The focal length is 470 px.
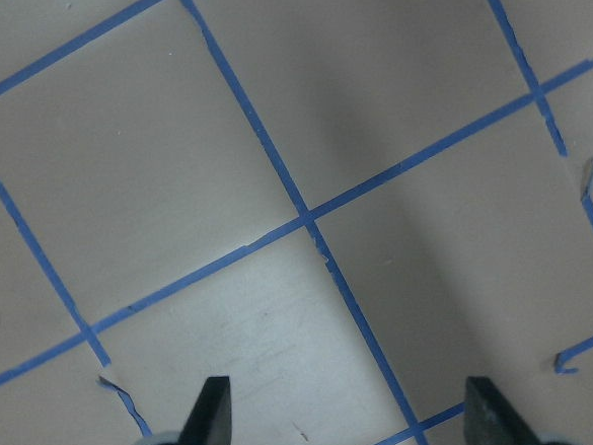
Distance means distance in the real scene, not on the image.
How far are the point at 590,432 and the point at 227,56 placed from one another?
511 millimetres

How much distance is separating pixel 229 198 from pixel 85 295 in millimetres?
168

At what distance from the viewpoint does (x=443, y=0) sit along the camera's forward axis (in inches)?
16.53

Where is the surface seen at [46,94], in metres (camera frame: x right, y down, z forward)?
(-0.228, -0.116, 0.435)

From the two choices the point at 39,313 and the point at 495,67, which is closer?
the point at 495,67

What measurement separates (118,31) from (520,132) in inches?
14.89

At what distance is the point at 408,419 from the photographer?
0.464m

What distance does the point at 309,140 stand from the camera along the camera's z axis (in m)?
0.435

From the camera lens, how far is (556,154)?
434 millimetres

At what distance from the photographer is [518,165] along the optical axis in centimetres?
43.5

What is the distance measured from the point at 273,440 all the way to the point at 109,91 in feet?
1.210

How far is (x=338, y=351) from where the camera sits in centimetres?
45.7

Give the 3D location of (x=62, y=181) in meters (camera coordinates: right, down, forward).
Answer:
(-0.218, -0.038, 0.443)

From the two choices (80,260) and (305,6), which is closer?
(305,6)

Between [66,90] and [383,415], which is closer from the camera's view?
[66,90]

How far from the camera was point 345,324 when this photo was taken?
454 mm

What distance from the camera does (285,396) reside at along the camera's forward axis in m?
0.463

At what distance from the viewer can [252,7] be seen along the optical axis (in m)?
0.423

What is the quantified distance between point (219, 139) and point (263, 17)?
0.378 ft

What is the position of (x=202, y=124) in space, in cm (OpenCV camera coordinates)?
(-8.6, -9.0, 43.5)

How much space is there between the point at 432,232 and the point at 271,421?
24.4 cm
